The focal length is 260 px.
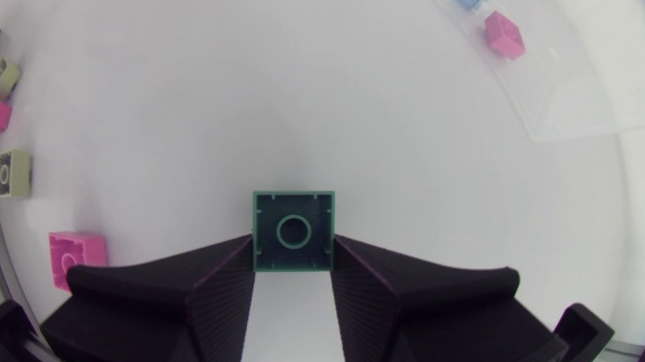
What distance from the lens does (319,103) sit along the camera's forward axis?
0.133m

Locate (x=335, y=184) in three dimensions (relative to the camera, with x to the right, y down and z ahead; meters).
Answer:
(0.007, 0.002, 0.130)

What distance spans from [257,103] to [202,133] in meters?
0.032

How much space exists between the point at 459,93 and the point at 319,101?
3.94 inches

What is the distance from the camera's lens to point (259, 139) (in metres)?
0.125

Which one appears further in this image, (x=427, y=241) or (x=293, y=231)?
(x=427, y=241)

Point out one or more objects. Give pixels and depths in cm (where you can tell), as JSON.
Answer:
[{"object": "container", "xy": [582, 99]}, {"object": "green brick", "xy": [293, 222], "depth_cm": 10.0}, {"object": "pink brick", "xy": [77, 257]}]

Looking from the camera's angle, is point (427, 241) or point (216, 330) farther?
point (427, 241)

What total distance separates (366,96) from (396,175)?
0.153 feet

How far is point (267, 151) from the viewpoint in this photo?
0.411ft

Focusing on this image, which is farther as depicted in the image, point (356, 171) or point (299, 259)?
point (356, 171)

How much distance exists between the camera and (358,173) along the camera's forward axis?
0.133 meters

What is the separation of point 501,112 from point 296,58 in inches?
6.21

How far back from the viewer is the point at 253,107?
12.6cm

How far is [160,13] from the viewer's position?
12.0 centimetres

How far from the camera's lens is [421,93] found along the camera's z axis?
147 millimetres

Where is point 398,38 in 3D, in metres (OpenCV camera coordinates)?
(0.053, -0.094, 0.149)

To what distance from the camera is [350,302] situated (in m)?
0.074
